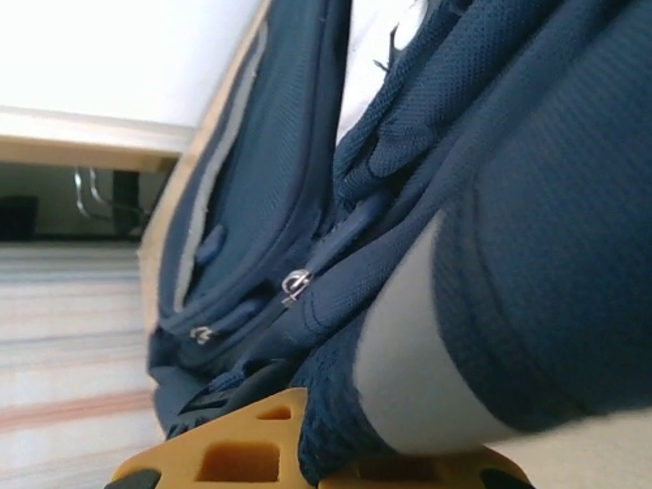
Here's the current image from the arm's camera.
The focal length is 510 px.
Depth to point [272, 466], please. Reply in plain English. I'd say 2.9 inches.
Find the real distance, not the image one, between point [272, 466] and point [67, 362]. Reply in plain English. 35.1 inches or so.
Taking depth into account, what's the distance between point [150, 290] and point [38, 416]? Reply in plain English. Straight line: 10.0 inches.
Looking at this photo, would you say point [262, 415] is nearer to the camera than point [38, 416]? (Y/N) Y
